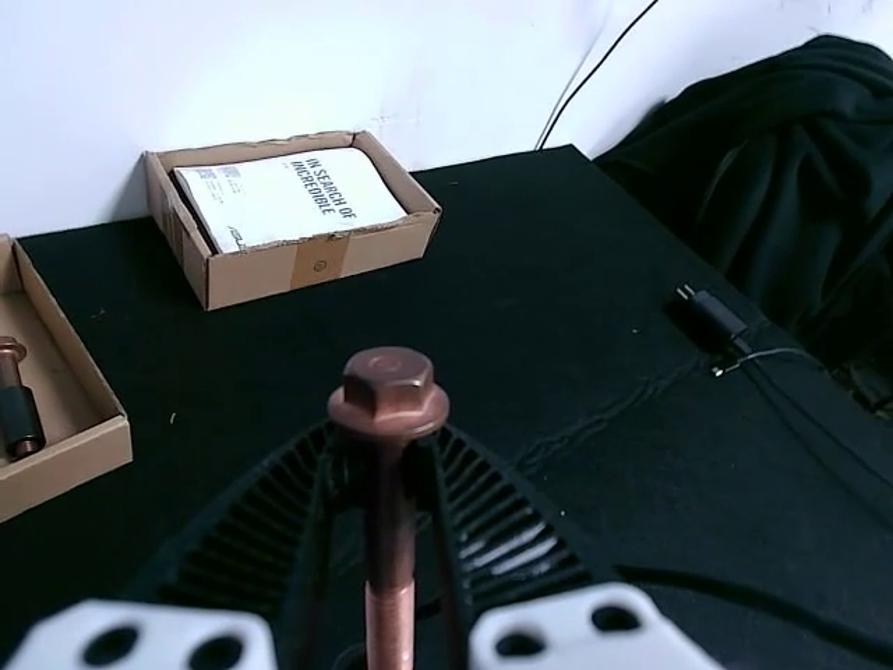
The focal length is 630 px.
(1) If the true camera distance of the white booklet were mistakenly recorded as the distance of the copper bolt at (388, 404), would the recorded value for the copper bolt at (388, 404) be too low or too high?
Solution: Too high
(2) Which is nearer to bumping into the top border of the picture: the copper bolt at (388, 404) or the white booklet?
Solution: The white booklet
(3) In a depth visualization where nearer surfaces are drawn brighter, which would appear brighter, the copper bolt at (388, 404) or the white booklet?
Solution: The copper bolt
